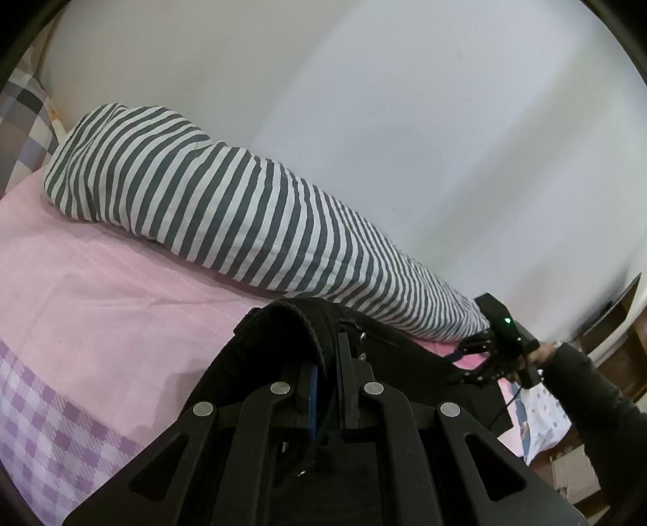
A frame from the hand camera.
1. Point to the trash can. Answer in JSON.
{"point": null}
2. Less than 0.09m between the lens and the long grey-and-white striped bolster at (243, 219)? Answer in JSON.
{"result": false}
